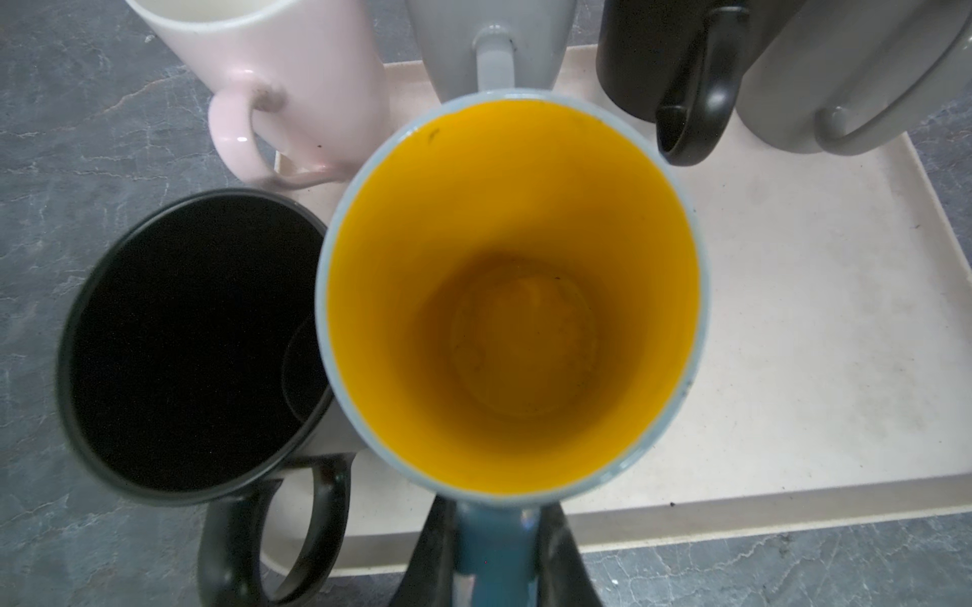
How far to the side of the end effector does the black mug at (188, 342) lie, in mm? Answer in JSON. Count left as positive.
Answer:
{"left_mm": 107}
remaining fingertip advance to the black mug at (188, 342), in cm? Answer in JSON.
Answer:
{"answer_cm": 3.7}
